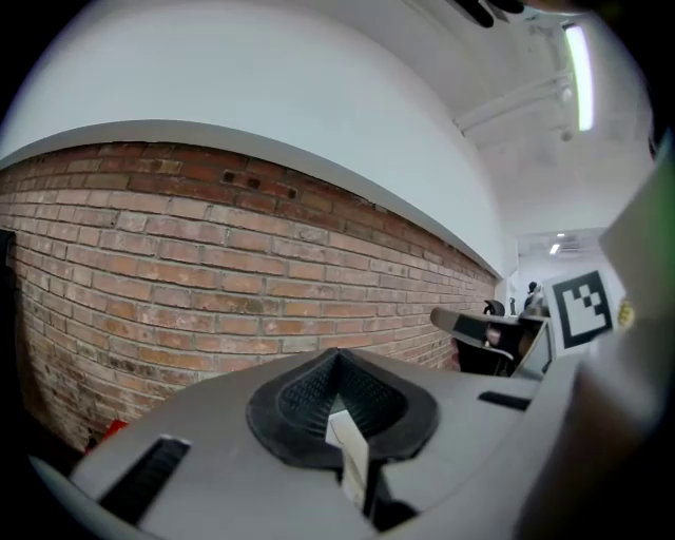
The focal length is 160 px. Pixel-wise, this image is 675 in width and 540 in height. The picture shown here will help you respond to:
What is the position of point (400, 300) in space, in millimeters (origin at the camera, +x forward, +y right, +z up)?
(680, 285, -136)

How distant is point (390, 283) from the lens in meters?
0.651

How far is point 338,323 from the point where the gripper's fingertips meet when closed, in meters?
0.433

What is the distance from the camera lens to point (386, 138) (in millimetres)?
462

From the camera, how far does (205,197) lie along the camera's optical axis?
337 millimetres

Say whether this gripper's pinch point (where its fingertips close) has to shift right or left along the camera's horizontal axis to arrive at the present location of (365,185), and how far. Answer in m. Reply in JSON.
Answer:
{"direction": "right", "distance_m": 0.080}

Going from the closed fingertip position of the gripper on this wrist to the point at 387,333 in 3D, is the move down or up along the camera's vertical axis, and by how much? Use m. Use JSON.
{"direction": "down", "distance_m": 0.222}

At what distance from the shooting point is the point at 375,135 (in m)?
0.438

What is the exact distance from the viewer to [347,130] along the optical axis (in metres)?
0.384

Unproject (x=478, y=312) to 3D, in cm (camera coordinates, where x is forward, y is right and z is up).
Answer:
(135.0, 152.2, -46.1)

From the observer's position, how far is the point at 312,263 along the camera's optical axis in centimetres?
48.7

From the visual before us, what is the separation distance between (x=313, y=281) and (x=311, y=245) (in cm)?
11.2

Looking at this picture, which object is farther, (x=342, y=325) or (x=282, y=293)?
(x=342, y=325)

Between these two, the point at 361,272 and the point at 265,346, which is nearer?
the point at 265,346

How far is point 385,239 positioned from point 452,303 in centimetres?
79.7

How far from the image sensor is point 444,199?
2.105 ft

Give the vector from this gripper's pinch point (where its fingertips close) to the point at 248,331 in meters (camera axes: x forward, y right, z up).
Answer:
(0.279, -0.250, -0.116)

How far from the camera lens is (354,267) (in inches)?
22.14

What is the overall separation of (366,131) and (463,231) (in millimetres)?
745

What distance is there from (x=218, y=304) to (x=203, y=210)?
0.254 m

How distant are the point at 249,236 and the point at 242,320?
0.747 feet

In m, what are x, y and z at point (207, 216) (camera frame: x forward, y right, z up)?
(0.343, -0.344, 0.142)

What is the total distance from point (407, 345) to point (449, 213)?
688 millimetres

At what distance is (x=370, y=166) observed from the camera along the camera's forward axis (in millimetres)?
423

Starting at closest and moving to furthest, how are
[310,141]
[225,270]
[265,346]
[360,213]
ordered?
[310,141], [225,270], [265,346], [360,213]

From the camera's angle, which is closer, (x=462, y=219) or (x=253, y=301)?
(x=253, y=301)

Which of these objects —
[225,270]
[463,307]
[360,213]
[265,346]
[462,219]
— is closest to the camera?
[225,270]
